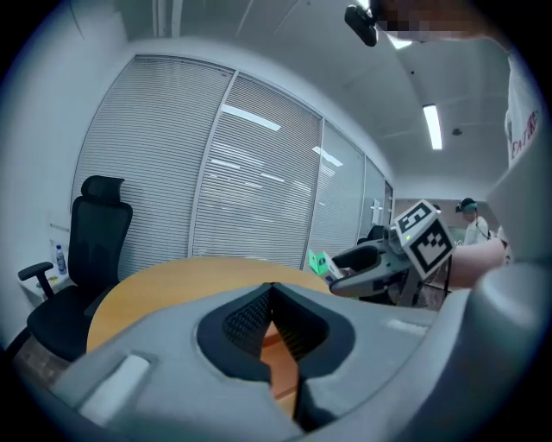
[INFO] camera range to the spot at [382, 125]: 2139 mm
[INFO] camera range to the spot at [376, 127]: 2149 mm
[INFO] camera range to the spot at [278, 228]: 1195 mm
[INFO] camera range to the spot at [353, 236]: 1870 mm
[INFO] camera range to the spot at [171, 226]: 778 mm
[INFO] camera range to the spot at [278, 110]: 1083 mm
